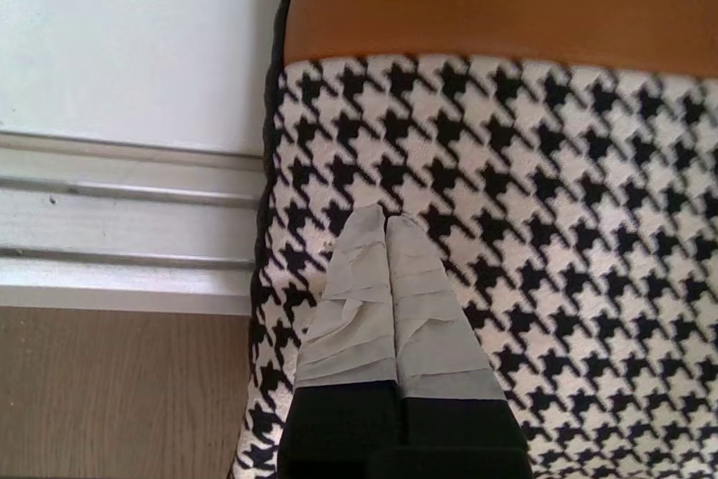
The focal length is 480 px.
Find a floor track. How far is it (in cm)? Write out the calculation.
Pixel: (101, 225)
Endpoints: (100, 309), (110, 145)
Size in pixels = sqrt((110 - 100)^2 + (309 - 145)^2) = 164 px
Physical size ≈ 10.3 cm
Distance from the camera = focal length * physical size / size in pixels = 480 * 10.3 / 164 = 30.1 cm
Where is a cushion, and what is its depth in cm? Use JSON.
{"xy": [523, 268], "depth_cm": 21.6}
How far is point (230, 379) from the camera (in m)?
0.36
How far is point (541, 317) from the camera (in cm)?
22.2
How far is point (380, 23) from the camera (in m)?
0.21
